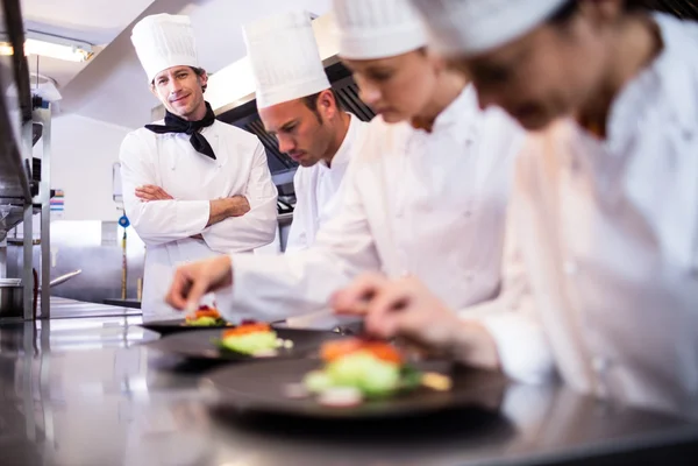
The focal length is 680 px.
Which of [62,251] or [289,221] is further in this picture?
[62,251]

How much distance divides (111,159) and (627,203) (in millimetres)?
8967

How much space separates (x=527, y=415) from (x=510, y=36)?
43 centimetres

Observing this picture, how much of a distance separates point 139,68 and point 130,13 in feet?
5.42

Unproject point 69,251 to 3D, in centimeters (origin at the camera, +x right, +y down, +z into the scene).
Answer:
(-303, 20, 738)

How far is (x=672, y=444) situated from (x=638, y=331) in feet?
1.54

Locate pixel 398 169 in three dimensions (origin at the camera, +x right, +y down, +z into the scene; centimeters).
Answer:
(13, -16, 174)

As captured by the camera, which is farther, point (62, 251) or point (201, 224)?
point (62, 251)

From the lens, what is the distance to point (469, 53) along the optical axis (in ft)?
2.71

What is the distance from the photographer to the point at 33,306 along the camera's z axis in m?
2.97

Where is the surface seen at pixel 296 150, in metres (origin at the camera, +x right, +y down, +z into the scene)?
(-0.19, -0.30, 2.45)

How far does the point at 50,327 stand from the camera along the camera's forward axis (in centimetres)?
222

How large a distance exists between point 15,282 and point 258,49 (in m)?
1.46

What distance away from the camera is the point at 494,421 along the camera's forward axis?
2.09 feet

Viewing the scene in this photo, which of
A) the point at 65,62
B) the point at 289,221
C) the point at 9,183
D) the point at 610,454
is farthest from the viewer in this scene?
the point at 65,62

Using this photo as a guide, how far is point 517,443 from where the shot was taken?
1.82 feet

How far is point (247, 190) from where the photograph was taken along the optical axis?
314cm

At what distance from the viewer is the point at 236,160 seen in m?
3.17

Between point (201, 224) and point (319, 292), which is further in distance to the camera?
point (201, 224)

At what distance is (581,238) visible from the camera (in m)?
1.01

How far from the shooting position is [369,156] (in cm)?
187

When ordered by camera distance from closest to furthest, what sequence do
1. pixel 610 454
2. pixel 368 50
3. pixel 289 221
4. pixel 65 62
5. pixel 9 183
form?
pixel 610 454 < pixel 368 50 < pixel 9 183 < pixel 289 221 < pixel 65 62

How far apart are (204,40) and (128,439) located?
17.7 feet
